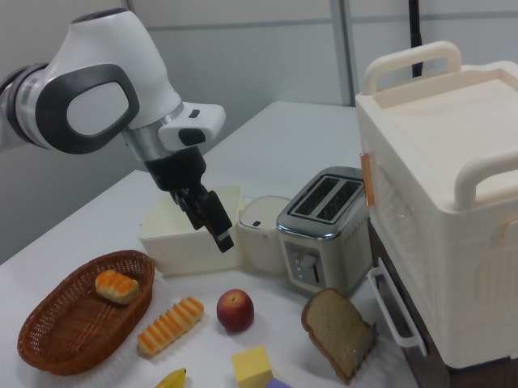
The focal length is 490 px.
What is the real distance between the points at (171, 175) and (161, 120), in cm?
7.8
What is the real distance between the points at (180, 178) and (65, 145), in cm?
15.9
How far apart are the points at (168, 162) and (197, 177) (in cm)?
4.5
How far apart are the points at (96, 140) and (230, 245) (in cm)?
24.4
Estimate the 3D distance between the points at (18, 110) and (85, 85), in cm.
9.7
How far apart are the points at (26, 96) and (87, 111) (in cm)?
7.5
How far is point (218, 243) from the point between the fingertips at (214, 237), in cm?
5.4
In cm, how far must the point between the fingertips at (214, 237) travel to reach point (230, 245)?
5.8
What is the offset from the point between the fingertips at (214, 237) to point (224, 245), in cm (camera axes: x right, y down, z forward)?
2.0, 0.6, -5.5
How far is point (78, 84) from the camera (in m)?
0.518
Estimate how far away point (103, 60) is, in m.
0.543
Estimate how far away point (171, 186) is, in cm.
65.1
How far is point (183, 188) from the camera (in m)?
0.654
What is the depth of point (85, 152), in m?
0.552
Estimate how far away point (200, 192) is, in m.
0.665
